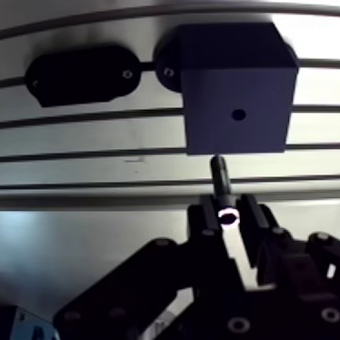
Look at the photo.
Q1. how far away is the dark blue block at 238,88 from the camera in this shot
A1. 0.215 metres

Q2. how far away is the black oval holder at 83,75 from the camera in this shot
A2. 0.273 metres

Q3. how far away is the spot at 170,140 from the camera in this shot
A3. 0.345 metres

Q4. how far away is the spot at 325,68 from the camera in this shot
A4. 0.275 metres

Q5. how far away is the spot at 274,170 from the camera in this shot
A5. 0.371 metres

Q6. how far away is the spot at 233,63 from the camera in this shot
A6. 0.208 metres

